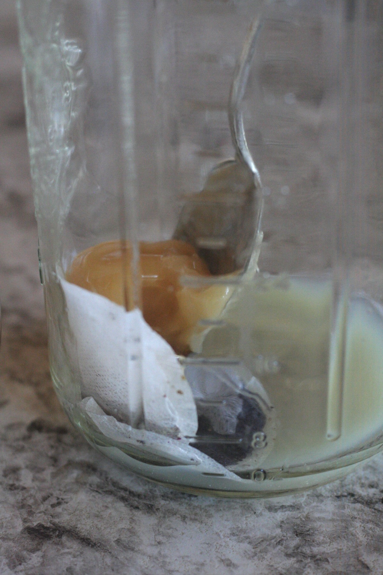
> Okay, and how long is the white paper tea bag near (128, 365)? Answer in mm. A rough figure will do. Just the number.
58
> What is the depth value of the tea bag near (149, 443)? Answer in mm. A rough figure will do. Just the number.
279
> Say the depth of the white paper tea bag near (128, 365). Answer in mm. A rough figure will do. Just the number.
276
